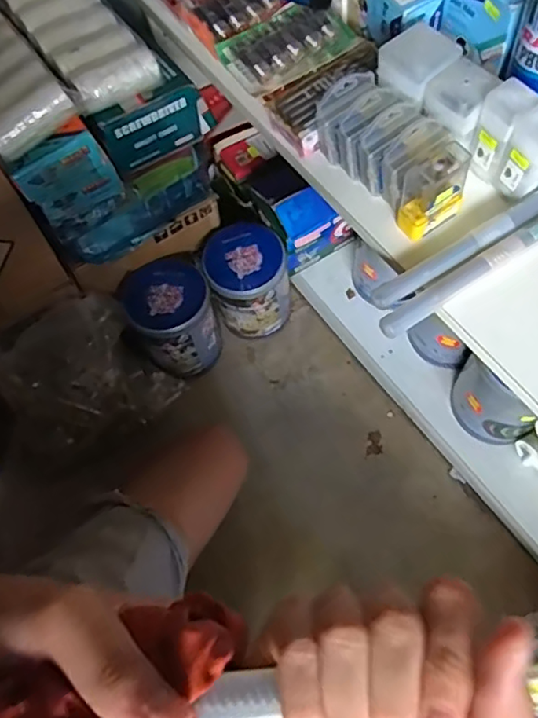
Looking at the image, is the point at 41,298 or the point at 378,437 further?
the point at 378,437

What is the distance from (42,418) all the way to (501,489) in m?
0.610

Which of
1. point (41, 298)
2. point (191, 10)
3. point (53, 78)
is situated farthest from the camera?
point (41, 298)

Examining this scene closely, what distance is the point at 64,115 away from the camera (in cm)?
59.2

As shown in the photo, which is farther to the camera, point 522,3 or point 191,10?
point 191,10

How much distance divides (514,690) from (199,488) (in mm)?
508

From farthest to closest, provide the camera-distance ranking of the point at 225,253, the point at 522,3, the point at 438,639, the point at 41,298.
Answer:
the point at 225,253
the point at 41,298
the point at 522,3
the point at 438,639

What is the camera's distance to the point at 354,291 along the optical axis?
2.887ft

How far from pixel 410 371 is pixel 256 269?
10.38 inches

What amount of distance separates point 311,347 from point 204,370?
169 mm

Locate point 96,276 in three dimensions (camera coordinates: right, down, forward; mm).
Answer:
(-225, -108, 768)

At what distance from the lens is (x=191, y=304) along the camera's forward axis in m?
0.782

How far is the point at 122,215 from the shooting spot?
0.717m

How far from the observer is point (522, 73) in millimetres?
542

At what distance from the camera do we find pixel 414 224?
0.546 meters

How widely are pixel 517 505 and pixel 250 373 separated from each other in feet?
1.355

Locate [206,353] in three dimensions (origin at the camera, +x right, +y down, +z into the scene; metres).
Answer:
(-0.091, -0.009, 0.861)

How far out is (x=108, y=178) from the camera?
2.125 ft

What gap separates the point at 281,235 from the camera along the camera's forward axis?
803mm

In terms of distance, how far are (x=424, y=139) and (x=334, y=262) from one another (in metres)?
0.368

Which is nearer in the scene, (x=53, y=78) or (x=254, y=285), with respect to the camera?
(x=53, y=78)

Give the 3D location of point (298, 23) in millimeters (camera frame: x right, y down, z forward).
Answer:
(32, -370, 613)

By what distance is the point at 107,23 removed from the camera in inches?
24.93
